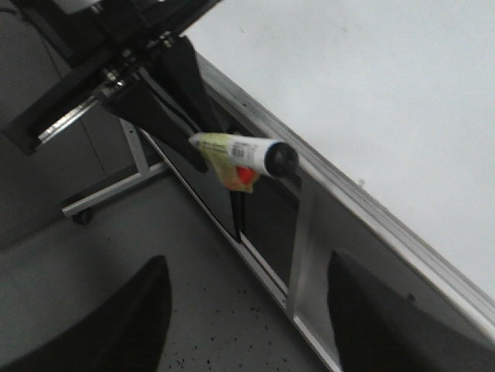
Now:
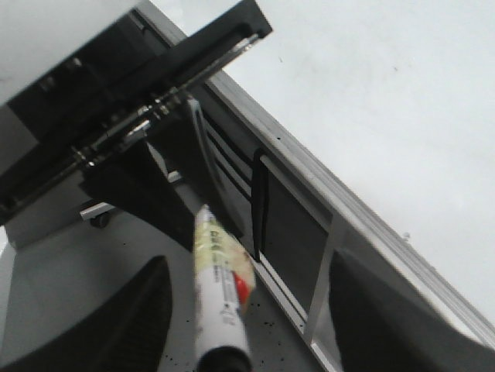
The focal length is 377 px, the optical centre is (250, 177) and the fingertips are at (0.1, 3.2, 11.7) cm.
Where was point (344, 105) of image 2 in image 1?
[302, 67]
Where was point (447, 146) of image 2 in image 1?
[392, 98]
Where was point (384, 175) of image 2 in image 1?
[340, 129]
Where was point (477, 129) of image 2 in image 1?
[417, 80]
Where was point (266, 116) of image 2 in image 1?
[232, 85]
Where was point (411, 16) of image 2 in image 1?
out of view
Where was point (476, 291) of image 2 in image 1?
[423, 224]
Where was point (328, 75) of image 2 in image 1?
[285, 41]
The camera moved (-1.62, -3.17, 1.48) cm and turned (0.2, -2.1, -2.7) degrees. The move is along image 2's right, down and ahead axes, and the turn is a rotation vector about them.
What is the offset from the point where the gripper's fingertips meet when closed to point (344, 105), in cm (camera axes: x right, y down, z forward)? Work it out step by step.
Same point in image 1: (302, 67)
Lens distortion: small
Corrected for the turn = (302, 67) rotated by (-0.2, 2.1, 2.7) degrees = (321, 71)
Shift in y = 71 − 105 = -34 px
Pixels from centre = 71 − 177 = -106 px
Depth = (focal length × move down − pixels from centre × move ahead) / shift = (377 × (-3.17) − (-106) × 1.48) / (-34) = (-1195.09 − (-156.88)) / (-34) = -1038.21 / (-34) = 30.5 cm
Right of the camera = (x − centre x) × depth / focal length = (344 − 250) × 30.5 / 377 = 7.6 cm
Down from the camera = (y − centre y) × depth / focal length = (105 − 177) × 30.5 / 377 = -5.8 cm
Offset = (right, down, depth) − fingertips = (7.6, -5.8, 30.5) − (0.1, 3.2, 11.7) = (7.5, -9.0, 18.8) cm
Between the fingers? no
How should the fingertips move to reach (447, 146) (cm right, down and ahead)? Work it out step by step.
Same point in image 1: (392, 98)
Lens distortion: small
Corrected for the turn = (392, 98) rotated by (-0.2, 2.1, 2.7) degrees = (412, 105)
Shift in y = 105 − 146 = -41 px
Pixels from centre = 105 − 177 = -72 px
Depth = (focal length × move down − pixels from centre × move ahead) / shift = (377 × (-3.17) − (-72) × 1.48) / (-41) = (-1195.09 − (-106.56)) / (-41) = -1088.53 / (-41) = 26.5 cm
Right of the camera ≈ 13.6 cm
Down from the camera ≈ -2.2 cm
Offset = (right, down, depth) − fingertips = (13.6, -2.2, 26.5) − (0.1, 3.2, 11.7) = (13.5, -5.4, 14.8) cm
Between the fingers? no
